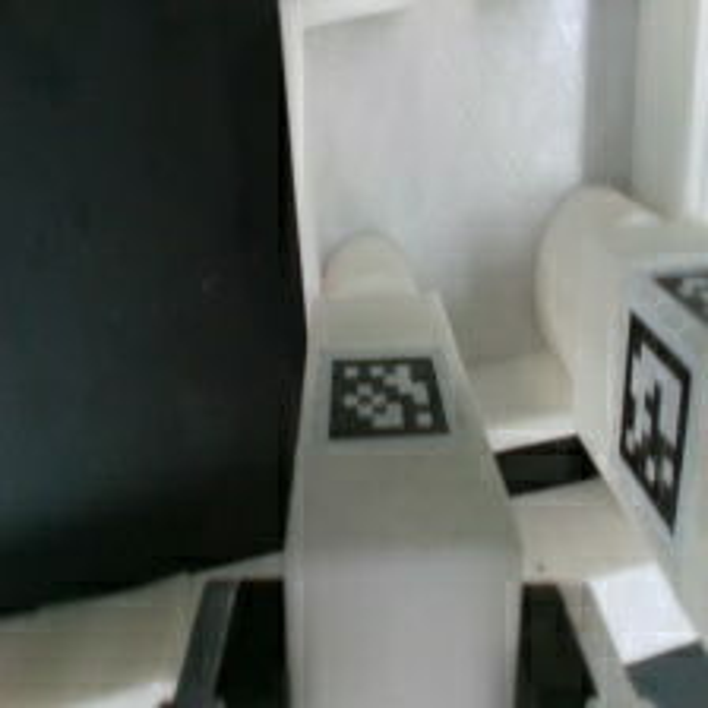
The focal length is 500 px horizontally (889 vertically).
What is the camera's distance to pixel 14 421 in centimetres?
15.3

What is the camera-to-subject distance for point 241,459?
0.161 meters

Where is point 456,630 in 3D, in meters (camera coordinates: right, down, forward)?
(0.012, 0.020, 0.064)

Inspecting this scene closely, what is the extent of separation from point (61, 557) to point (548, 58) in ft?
0.571

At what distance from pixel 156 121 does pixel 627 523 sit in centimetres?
15.6

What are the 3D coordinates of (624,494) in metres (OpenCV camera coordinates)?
(0.059, 0.019, 0.113)

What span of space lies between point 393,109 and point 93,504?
0.385ft

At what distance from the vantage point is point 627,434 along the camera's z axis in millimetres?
111

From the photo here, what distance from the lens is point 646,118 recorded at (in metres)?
0.141

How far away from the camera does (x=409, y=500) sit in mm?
67

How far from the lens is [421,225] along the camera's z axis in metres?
0.148

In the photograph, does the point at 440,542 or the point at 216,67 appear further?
the point at 216,67

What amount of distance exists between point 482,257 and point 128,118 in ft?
0.341

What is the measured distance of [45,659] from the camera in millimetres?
152

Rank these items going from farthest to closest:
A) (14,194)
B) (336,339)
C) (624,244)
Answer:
(14,194)
(624,244)
(336,339)

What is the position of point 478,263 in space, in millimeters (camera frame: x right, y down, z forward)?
(36, -14, 152)

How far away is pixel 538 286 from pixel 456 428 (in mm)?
86

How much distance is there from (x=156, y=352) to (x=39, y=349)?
3.4 cm

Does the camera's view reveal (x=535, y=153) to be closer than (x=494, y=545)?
No

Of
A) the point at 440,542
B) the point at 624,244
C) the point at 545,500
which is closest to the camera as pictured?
the point at 440,542

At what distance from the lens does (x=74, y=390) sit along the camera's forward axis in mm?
153

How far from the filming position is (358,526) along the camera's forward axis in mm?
65

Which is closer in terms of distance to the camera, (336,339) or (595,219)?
(336,339)
